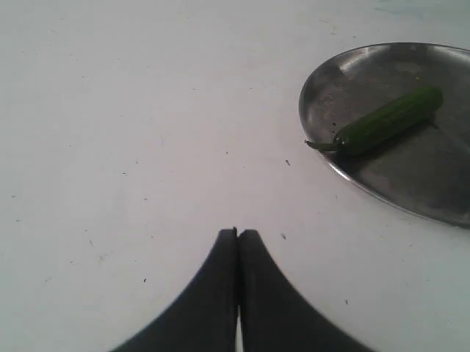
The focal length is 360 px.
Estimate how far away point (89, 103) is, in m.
0.379
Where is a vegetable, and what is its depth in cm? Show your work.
Pixel: (385, 121)
Edge pixels: (371, 112), (385, 140)
Apparent span = sqrt((385 - 371)^2 + (140 - 112)^2) = 31 px
True span: about 2.8 cm
Distance = focal length * true span / apparent span = 360 * 2.8 / 31 = 32.5 cm
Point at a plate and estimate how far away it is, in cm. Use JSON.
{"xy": [411, 183], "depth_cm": 28.0}
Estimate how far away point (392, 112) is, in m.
0.315
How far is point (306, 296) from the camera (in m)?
0.219
